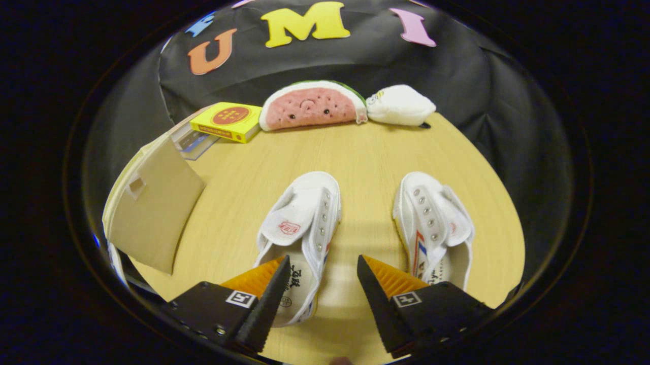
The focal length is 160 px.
Query: Guess how far pixel x=407, y=72 is from the lens.
Result: 46.8 centimeters
Query: Pixel x=453, y=148 from pixel x=293, y=114, distance?
Result: 43.8 centimeters
Query: how far pixel x=389, y=167 from pixel x=365, y=124
Result: 22.9 centimeters
Query: Could you estimate how much farther pixel x=299, y=85 is from the camera than pixel x=389, y=167?
Result: 6.4 centimeters
Query: Which is the more faraway one, pixel x=365, y=124 or pixel x=453, y=148?
Result: pixel x=365, y=124
Query: Next: pixel x=293, y=114 or pixel x=217, y=172, which is closer to the camera?
Result: pixel x=217, y=172
Query: I'd like to know the distance between pixel x=299, y=85 and pixel x=217, y=172.
Result: 32.9 centimeters
